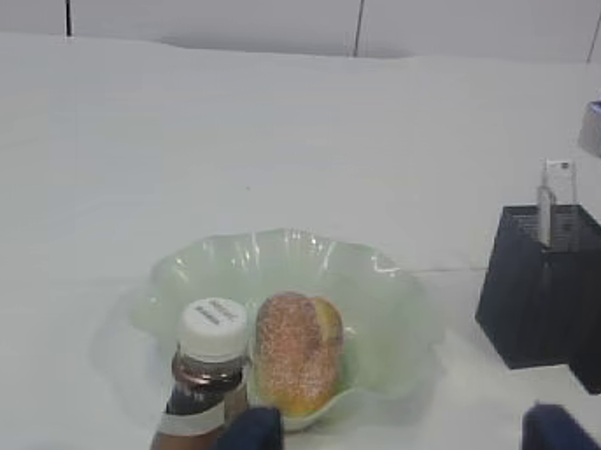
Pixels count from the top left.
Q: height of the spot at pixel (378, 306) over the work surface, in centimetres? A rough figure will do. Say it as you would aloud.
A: three centimetres
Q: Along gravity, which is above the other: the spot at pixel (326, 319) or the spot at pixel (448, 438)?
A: the spot at pixel (326, 319)
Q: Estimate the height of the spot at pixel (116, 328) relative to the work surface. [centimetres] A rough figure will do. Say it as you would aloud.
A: zero centimetres
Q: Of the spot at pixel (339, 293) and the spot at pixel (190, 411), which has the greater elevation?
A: the spot at pixel (190, 411)
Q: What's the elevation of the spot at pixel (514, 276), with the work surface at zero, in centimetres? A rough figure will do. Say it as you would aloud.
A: seven centimetres
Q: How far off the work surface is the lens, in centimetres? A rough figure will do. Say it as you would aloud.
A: forty-one centimetres
